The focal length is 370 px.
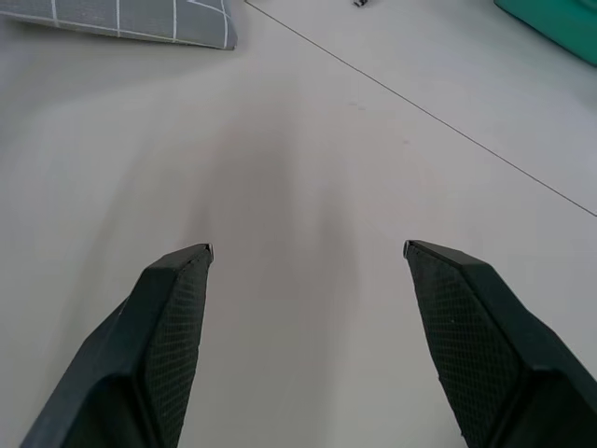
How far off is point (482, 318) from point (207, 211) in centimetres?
15.9

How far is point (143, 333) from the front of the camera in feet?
0.200

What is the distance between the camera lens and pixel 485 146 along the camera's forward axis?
263 millimetres

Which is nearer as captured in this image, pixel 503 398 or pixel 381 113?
pixel 503 398

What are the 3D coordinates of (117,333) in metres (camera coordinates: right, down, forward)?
(-0.029, 0.018, 0.061)

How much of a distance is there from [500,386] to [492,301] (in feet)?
0.046

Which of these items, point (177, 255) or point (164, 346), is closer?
point (164, 346)

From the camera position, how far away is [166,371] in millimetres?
65

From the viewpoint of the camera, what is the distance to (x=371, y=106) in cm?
27.5

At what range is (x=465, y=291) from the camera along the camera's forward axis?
70 millimetres

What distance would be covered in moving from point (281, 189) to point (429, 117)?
5.45 inches

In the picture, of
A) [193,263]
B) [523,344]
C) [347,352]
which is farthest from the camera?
[347,352]

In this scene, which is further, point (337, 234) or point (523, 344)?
point (337, 234)

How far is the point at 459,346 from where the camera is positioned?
0.072m

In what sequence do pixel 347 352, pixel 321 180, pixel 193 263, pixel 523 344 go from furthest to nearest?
1. pixel 321 180
2. pixel 347 352
3. pixel 193 263
4. pixel 523 344

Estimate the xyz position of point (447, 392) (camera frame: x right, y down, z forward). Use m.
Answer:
(0.033, 0.036, 0.077)

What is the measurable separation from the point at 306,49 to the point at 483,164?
16.0 cm

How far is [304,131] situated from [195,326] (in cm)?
18.6

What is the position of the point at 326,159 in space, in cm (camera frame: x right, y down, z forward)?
(2.1, -4.1, 23.7)

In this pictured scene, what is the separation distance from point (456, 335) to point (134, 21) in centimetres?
24.0

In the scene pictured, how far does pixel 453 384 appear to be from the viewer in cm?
7.4

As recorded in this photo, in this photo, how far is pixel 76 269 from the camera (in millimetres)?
171

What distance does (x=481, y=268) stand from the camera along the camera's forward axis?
0.242 ft
